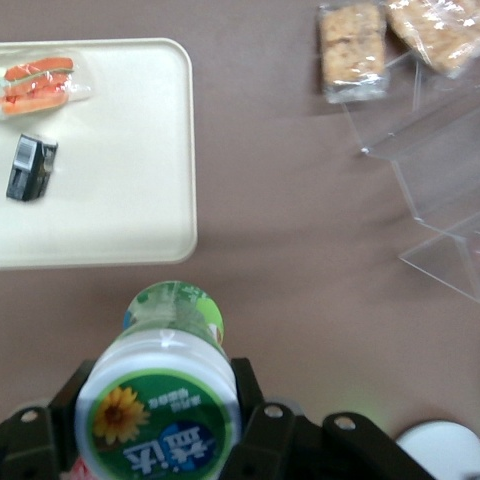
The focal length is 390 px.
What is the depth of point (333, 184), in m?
0.492
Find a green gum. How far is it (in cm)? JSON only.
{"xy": [162, 386], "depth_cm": 11.5}
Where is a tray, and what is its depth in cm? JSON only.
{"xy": [118, 200], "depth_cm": 49.1}
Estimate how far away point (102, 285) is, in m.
0.521
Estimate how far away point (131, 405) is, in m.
0.116
